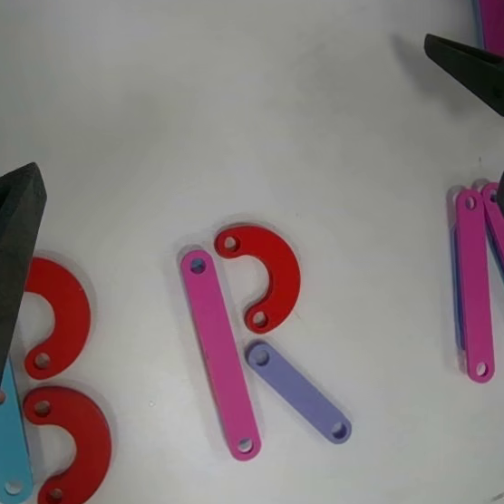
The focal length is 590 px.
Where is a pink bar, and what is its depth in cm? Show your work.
Position in the image: (197, 267)
Endpoints: (193, 250), (248, 459)
Size in pixels = √((248 − 193)² + (459 − 250)²) = 216 px
True size ≈ 13.3 cm
Distance from the camera = focal length × true size / size in pixels = 590 × 13.3 / 216 = 36.3 cm
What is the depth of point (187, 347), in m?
0.360
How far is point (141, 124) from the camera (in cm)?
36.1
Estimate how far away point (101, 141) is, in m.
0.355
